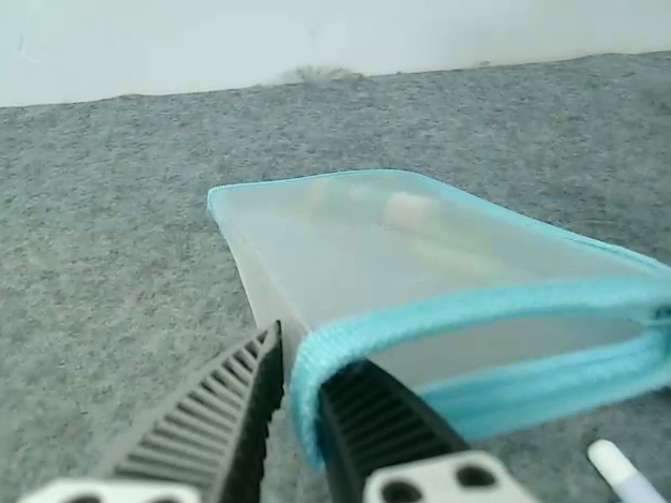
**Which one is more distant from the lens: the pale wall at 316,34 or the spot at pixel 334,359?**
When the pale wall at 316,34 and the spot at pixel 334,359 are compared by camera distance, the farther is the pale wall at 316,34.

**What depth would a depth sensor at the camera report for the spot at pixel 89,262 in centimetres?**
The z-distance from the camera to the spot at pixel 89,262 is 27.4 cm.

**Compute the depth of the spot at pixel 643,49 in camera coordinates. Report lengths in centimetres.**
The range from the camera to the spot at pixel 643,49 is 44.8 cm.

